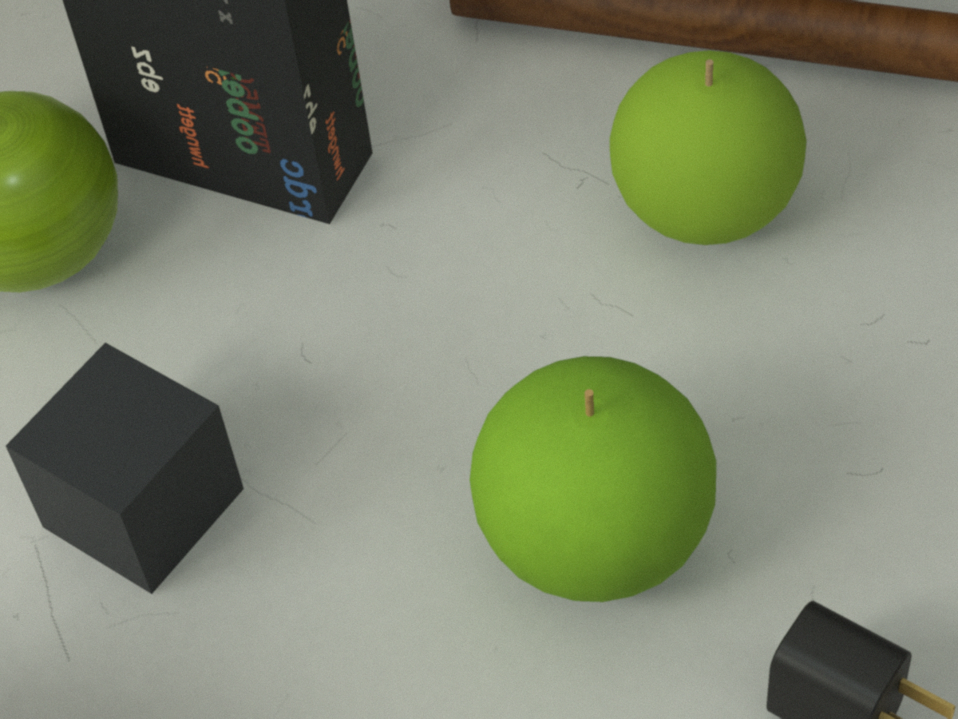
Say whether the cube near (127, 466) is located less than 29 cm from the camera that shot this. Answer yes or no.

no

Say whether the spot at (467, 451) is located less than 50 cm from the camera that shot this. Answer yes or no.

no

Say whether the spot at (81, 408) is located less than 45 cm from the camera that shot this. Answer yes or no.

no

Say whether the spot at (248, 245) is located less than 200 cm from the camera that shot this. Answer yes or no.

yes

